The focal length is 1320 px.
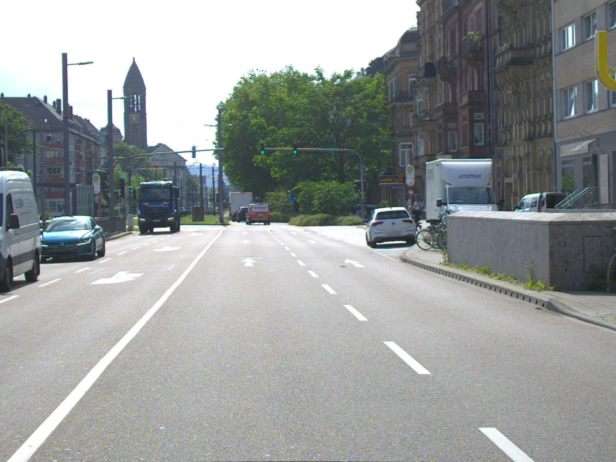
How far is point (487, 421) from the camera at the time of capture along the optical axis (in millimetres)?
9711

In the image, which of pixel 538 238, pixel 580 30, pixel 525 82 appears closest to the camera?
pixel 538 238

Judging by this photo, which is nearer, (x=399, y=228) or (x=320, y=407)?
(x=320, y=407)

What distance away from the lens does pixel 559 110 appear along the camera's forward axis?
71.7m

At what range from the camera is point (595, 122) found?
63432mm

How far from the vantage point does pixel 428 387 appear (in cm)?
1160

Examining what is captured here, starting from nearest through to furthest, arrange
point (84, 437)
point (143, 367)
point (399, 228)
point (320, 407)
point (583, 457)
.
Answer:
point (583, 457), point (84, 437), point (320, 407), point (143, 367), point (399, 228)

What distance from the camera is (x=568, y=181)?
227 feet

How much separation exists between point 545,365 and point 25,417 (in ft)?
18.7

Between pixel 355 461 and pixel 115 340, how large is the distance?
8148 mm

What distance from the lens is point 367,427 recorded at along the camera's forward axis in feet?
30.6

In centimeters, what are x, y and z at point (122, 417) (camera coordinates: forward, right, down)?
(983, -138, 138)

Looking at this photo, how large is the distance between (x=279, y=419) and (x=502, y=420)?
164cm

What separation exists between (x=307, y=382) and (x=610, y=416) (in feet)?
9.78

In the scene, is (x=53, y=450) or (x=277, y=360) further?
(x=277, y=360)

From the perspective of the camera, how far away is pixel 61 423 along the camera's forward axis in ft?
31.4

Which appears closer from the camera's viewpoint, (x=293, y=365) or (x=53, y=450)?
(x=53, y=450)

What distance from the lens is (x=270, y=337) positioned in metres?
16.2

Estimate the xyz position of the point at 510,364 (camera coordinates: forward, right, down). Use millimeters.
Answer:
(13418, 2055, 1348)

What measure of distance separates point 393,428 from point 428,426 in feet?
0.94

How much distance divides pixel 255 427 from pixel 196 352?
506 centimetres

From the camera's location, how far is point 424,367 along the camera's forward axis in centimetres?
1312

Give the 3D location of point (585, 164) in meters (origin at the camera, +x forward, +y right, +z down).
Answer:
(65.49, 13.75, -3.29)
